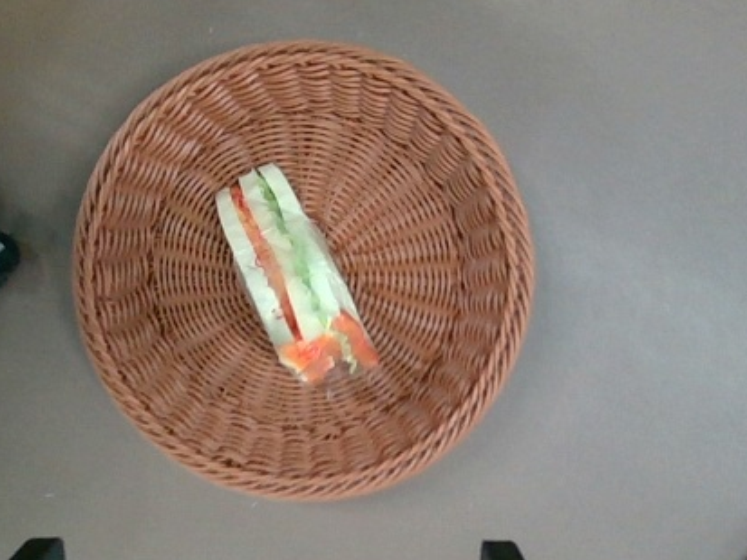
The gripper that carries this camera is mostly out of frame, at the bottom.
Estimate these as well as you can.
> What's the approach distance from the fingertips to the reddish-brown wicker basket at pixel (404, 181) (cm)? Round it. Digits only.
33
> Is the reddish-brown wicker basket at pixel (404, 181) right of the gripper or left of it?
right
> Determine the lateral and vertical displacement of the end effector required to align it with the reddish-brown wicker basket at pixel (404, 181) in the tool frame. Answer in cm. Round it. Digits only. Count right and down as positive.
6, -10
